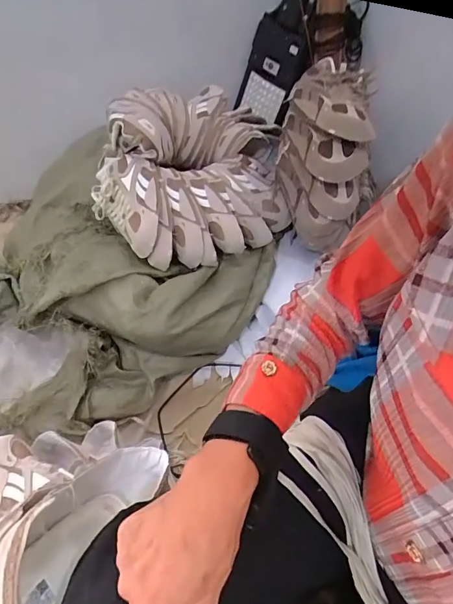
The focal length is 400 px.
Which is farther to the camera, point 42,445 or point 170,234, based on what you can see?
point 170,234

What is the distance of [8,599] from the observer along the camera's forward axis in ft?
0.99

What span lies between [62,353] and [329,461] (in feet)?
2.23

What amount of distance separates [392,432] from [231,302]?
59.0cm

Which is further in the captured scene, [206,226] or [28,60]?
[206,226]

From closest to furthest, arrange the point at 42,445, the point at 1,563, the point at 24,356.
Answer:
1. the point at 1,563
2. the point at 42,445
3. the point at 24,356

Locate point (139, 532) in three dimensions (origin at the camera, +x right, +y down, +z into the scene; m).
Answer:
(-0.058, 0.155, 0.269)

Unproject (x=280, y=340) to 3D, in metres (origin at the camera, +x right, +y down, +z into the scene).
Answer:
(0.047, 0.033, 0.345)

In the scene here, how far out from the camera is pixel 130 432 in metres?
0.80

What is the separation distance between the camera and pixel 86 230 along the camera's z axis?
920mm

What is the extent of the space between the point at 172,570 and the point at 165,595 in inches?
0.52

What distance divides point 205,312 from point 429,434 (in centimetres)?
60.2

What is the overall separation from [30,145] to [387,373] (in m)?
1.14

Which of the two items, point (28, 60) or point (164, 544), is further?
point (28, 60)

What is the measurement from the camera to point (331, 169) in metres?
0.73

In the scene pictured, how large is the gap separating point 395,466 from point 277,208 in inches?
30.16

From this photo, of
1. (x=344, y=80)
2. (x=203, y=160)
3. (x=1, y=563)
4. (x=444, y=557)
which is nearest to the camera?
(x=444, y=557)

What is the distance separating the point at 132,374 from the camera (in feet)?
2.82

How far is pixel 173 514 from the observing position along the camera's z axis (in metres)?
0.27

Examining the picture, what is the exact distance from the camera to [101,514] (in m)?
0.44

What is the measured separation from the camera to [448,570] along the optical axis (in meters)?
0.23

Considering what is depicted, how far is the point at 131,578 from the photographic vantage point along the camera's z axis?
0.819 ft

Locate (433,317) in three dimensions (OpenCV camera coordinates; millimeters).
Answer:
(111, 8, 216)
